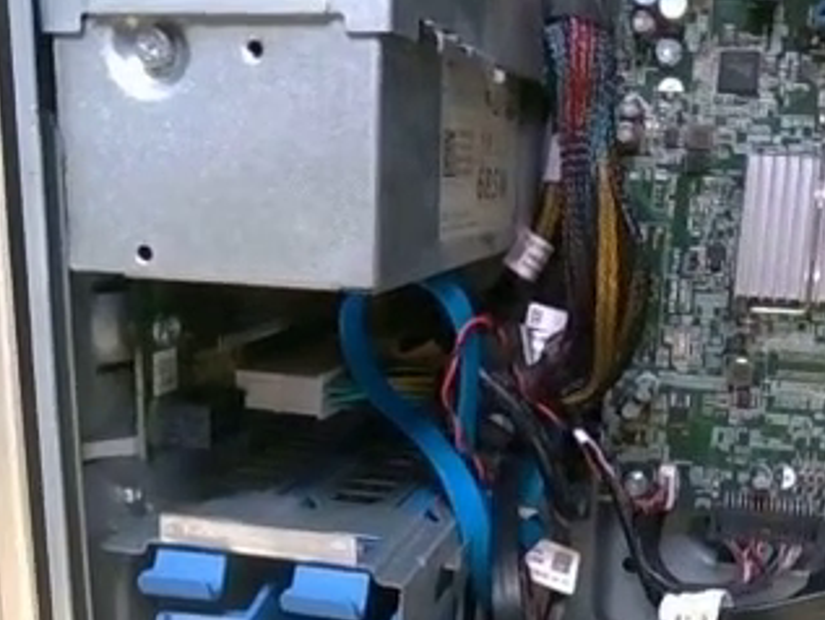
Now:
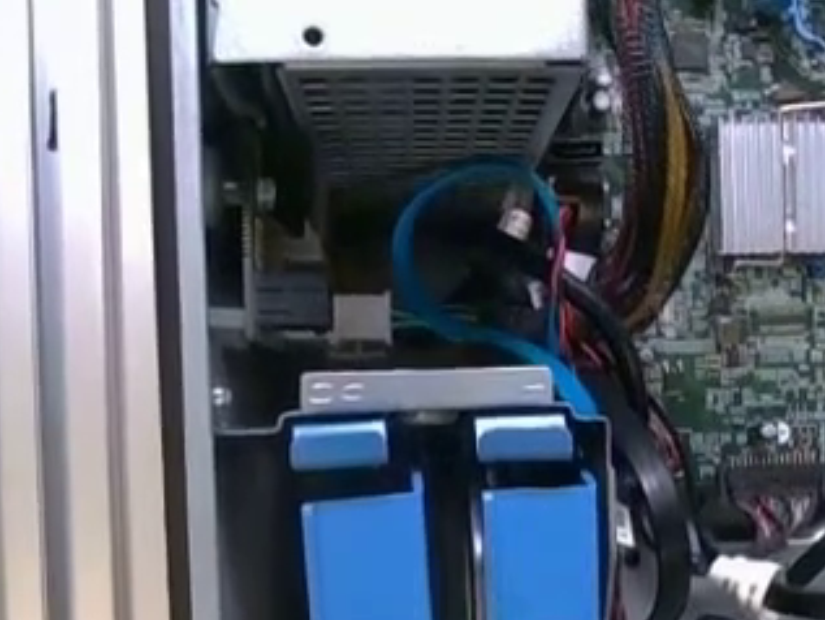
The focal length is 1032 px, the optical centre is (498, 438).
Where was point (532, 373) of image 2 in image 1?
[340, 533]
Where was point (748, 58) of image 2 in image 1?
[804, 80]
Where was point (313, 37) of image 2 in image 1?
[145, 254]
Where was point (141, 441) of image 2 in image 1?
hidden
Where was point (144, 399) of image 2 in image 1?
hidden
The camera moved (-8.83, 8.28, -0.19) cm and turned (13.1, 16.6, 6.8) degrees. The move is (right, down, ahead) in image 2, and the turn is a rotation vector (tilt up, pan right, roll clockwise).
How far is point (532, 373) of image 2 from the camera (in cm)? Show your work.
Match in image 1: (340, 533)
Lens distortion: small
Corrected for the turn = (340, 533) rotated by (-13.1, -16.6, -6.8) degrees = (21, 844)
Parallax in x = 21 − 532 = -511 px
Pixels from centre = 21 − 498 = -477 px
Depth = (focal length × move right − pixels from centre × move ahead) / parallax = (1032 × (-8.83) − (-477) × (-0.19)) / (-511) = (-9112.56 − 90.63) / (-511) = -9203.19 / (-511) = 18.0 cm
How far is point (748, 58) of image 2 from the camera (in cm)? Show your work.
Match in image 1: (804, 80)
Lens distortion: small
Corrected for the turn = (804, 80) rotated by (-13.1, -16.6, -6.8) degrees = (462, 324)
Parallax in x = 462 − 748 = -286 px
Pixels from centre = 462 − 498 = -36 px
Depth = (focal length × move right − pixels from centre × move ahead) / parallax = (1032 × (-8.83) − (-36) × (-0.19)) / (-286) = (-9112.56 − 6.84) / (-286) = -9119.4 / (-286) = 31.9 cm
